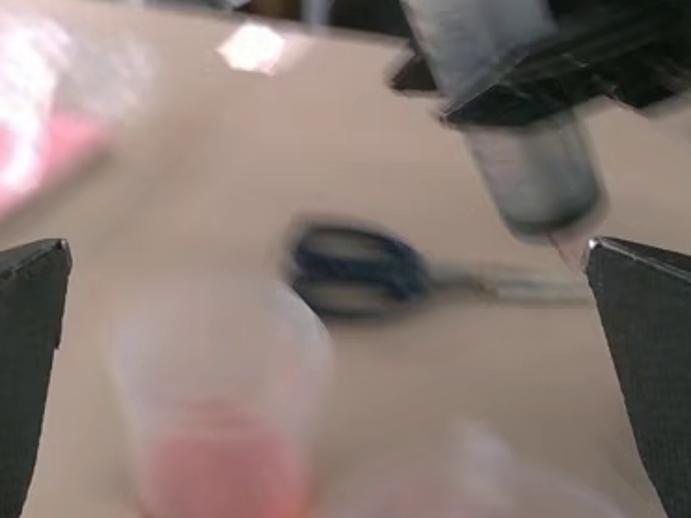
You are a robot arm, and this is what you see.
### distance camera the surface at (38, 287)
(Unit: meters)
0.09

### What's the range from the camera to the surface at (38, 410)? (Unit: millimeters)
83

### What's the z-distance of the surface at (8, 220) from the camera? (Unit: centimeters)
42

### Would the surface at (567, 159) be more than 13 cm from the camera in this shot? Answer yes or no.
Yes

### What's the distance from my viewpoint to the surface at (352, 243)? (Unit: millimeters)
423

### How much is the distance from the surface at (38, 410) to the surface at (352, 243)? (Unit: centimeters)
34

